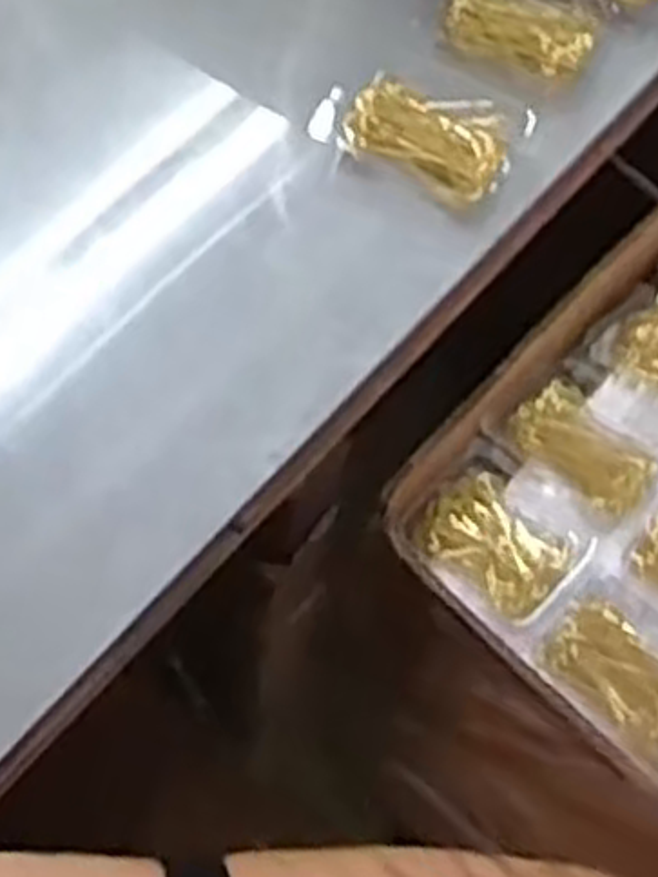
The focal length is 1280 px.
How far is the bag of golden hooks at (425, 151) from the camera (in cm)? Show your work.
Edge pixels: (357, 92), (502, 175)
True span ~ 7.6 cm
Apparent span = sqrt((502 - 357)**2 + (175 - 92)**2) = 167 px
Distance from the camera = focal length * true span / apparent span = 1280 * 7.6 / 167 = 58.3 cm
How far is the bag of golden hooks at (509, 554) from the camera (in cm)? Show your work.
Edge pixels: (433, 494), (551, 597)
True span ~ 7.5 cm
Apparent span = sqrt((551 - 433)**2 + (597 - 494)**2) = 157 px
Distance from the camera = focal length * true span / apparent span = 1280 * 7.5 / 157 = 61.1 cm
